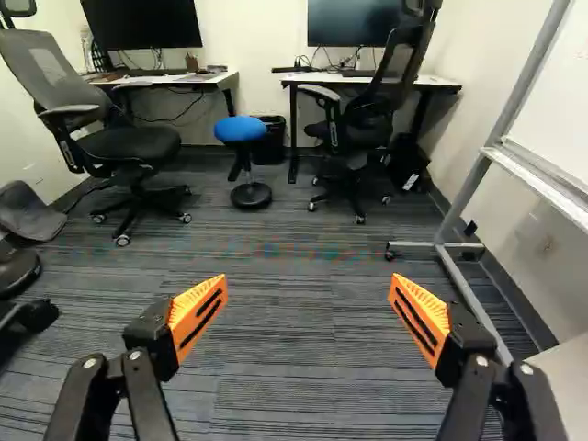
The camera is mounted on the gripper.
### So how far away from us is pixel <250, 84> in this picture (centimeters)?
Roughly 200.4 centimeters

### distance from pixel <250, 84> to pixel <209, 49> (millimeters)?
Roughly 405 millimeters

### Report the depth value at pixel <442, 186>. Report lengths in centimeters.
Roughly 166.1 centimeters

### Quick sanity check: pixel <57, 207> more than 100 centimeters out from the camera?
Yes

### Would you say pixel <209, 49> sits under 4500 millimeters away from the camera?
Yes

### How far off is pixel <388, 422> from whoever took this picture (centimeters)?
Roughly 74.5 centimeters

